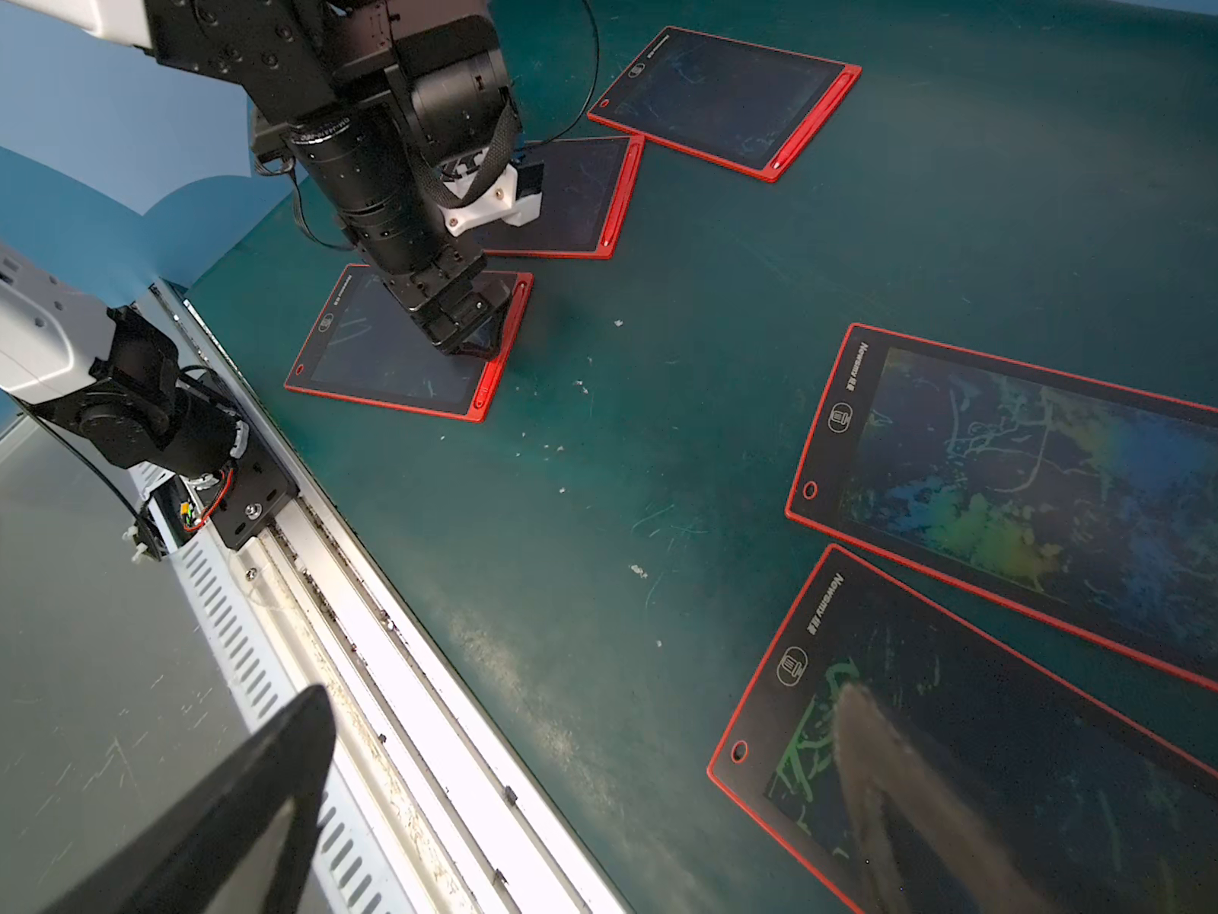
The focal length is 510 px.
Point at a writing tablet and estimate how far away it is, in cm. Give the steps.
Location: (1106, 506)
Edges: (1031, 616), (1117, 386)
Size in pixels = sqrt((1117 - 1031)^2 + (616 - 386)^2) = 246 px
Actual size ≈ 14.6 cm
Distance from the camera = focal length * actual size / size in pixels = 510 * 14.6 / 246 = 30.3 cm
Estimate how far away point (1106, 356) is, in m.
0.317
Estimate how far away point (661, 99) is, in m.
0.526
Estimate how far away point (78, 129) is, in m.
0.509
